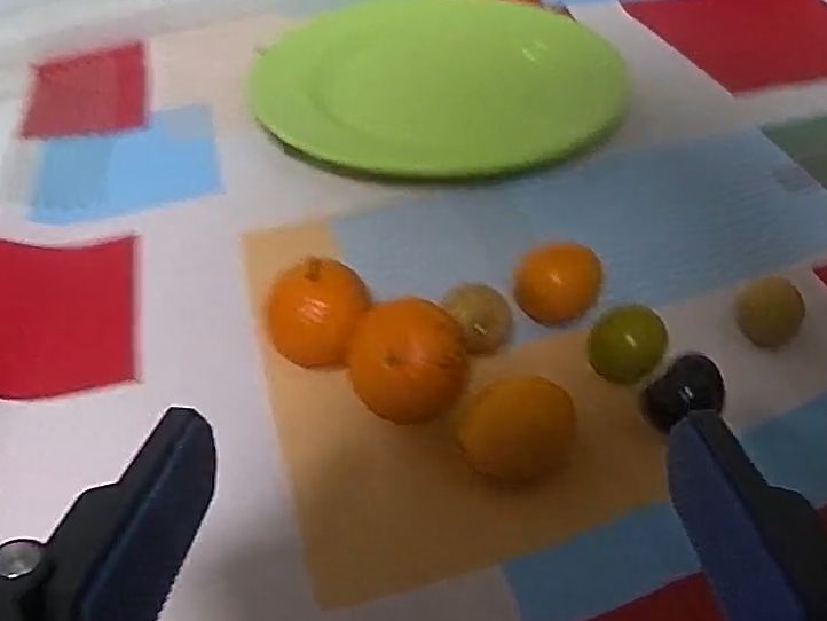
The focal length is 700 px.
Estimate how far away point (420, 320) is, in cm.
22.8
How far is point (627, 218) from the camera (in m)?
0.322
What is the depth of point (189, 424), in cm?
9.9
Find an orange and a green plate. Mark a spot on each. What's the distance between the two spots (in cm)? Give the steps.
Orange: at (407, 356), depth ≈ 22.0 cm
Green plate: at (394, 87), depth ≈ 41.1 cm
Gap across the image ≈ 12.6 cm
Depth gap = 41.1 − 22.0 = 19.1 cm
Straight-line distance = √(gap across the image² + depth gap²) = √(12.6² + 19.1²) = 22.9 cm
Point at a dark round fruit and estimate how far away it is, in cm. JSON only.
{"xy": [687, 387], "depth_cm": 21.9}
